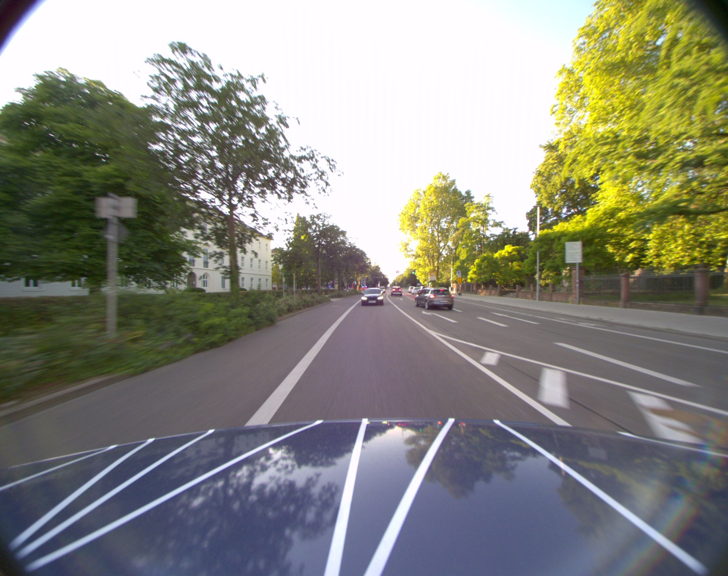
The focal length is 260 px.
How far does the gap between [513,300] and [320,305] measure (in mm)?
18459

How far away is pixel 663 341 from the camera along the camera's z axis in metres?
7.82

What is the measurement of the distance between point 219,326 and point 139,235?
13.7 meters

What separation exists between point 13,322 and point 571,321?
847 inches

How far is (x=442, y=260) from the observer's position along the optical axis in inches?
2512

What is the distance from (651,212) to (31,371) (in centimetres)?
2280

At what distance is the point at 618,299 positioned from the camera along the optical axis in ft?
59.7

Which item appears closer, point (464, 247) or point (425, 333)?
point (425, 333)

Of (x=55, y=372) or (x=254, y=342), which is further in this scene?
(x=254, y=342)

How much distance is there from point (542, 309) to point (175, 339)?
1972 centimetres

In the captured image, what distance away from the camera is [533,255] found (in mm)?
23923

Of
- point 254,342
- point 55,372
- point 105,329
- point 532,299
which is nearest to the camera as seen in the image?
point 55,372

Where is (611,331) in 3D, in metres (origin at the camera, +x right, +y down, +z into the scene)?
(9.27, 1.54, 9.65)

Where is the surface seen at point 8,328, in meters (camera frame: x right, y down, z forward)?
(-10.90, 1.14, 7.80)

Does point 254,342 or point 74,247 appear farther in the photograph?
point 74,247

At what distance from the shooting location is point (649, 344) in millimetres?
7492

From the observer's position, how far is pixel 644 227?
46.7ft

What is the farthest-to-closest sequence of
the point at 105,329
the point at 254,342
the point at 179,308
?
the point at 254,342
the point at 179,308
the point at 105,329

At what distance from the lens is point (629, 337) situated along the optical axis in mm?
8582

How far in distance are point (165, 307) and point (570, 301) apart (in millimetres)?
24314

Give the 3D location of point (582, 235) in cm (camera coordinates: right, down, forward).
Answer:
(1644, -416, 1935)

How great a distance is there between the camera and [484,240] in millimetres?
45123

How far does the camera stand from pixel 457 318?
516 inches
